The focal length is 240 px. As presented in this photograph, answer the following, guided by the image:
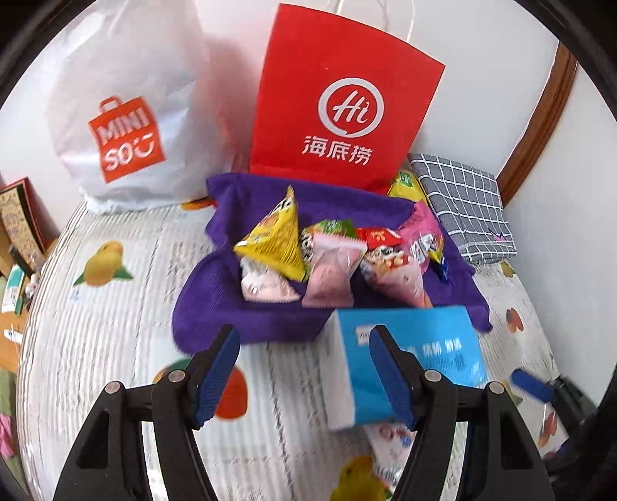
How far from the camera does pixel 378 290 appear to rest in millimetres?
235

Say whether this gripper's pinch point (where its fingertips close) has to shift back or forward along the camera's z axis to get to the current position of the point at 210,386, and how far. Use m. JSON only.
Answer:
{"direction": "back", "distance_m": 0.055}

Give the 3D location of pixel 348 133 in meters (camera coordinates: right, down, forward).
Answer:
(0.058, -0.172, 0.266)

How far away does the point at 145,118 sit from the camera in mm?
167

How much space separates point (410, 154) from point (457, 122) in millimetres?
155

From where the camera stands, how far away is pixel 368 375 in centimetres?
14.2

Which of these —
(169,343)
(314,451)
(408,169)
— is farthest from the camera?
(408,169)

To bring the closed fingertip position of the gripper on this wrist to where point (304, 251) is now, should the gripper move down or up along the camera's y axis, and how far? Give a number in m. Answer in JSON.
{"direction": "up", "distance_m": 0.051}

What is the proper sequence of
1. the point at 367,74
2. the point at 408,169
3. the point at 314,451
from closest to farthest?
1. the point at 314,451
2. the point at 367,74
3. the point at 408,169

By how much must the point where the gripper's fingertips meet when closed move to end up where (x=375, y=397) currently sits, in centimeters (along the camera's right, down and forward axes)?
(4.7, 5.0, 0.3)

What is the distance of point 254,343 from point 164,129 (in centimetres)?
23.5

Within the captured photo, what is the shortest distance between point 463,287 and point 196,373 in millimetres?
335

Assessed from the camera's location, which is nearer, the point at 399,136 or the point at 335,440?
the point at 335,440

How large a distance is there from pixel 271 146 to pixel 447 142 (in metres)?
0.399

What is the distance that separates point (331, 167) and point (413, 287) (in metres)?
0.196

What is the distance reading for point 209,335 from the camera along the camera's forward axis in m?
0.171

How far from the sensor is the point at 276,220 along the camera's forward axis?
21.6cm

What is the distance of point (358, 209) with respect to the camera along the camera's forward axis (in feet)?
1.115

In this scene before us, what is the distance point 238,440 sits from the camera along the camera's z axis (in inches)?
5.55

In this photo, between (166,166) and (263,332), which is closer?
(263,332)

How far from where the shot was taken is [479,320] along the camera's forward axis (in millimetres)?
249

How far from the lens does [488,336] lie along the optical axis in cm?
26.1

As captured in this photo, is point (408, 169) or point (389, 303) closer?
point (389, 303)

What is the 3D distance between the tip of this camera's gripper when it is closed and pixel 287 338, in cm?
7.3

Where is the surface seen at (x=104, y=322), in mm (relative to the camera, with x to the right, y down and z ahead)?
(-190, 52, 163)

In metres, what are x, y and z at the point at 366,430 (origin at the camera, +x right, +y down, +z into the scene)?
(0.045, 0.115, 0.136)

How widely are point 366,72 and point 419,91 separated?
8.0cm
